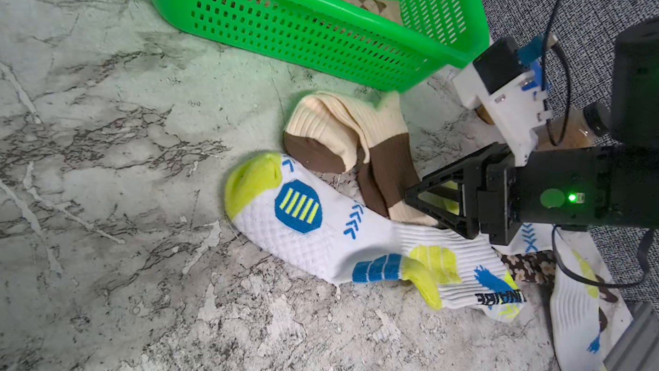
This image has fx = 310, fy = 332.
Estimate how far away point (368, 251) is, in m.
0.31
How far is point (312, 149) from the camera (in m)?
0.29
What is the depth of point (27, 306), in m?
0.19
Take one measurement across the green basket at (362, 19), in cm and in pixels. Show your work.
True size: about 33.3 cm
Edges: (166, 19), (485, 19)
Size in the image = 485 - 166 = 319 px
